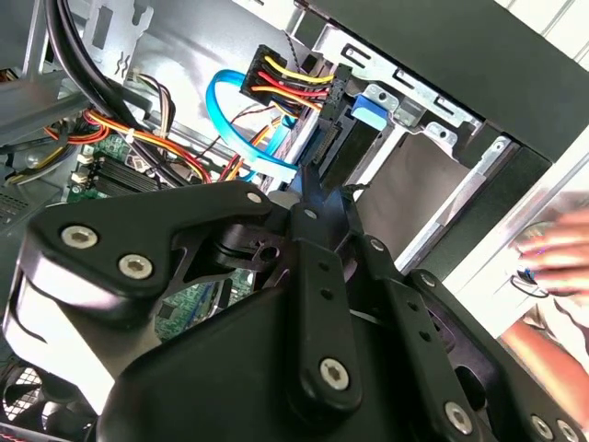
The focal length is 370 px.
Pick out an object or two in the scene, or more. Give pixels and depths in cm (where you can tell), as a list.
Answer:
- blue data cable [241,139]
- cage [432,174]: 24.2 cm
- disk [355,139]: 18.3 cm

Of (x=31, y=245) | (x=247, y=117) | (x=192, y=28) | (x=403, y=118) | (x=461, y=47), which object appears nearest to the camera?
(x=31, y=245)

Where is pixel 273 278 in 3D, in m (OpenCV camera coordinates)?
(-0.006, 0.017, 0.105)

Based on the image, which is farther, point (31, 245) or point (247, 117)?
point (247, 117)

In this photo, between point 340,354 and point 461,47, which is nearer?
point 340,354

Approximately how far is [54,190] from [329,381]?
0.378 m

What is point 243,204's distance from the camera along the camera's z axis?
107 mm

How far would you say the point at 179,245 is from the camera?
87 mm

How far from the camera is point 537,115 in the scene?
0.155m

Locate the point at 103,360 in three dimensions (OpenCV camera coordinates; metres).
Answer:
(-0.033, 0.025, 0.063)

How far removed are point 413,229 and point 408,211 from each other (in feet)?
0.103

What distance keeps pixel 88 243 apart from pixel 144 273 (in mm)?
12

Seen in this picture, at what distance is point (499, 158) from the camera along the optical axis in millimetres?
170

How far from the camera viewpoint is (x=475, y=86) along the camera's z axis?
0.491 ft

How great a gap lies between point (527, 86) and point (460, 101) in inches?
1.03

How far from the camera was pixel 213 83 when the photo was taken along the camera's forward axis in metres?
0.180

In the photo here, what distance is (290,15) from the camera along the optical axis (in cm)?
14.2

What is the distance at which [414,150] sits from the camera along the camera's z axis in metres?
0.288
